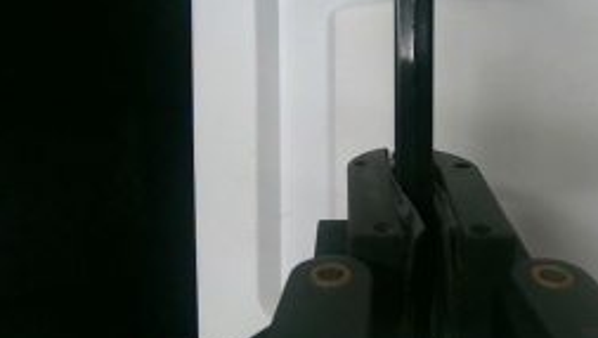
Find the distance between the spot at pixel 46,301 and the spot at pixel 95,225. Use centimetres. Digits only. Answer: 16.0
What's the distance to the spot at pixel 121,154 from the camera position (centimetres)? Digits only. Answer: 109.6
Let me know the depth of the spot at pixel 147,254. Use centimetres. Digits only. Answer: 113.2
Distance of the spot at pixel 46,301 from the lens (centimetres)? Digits only. Answer: 102.4
Could you estimate how far the spot at pixel 55,83 is from the camera (centimetres)? Digits only. Answer: 100.8
Please report the distance between the lens and the spot at pixel 88,310. Use centimetres. Digits only. Answer: 106.7
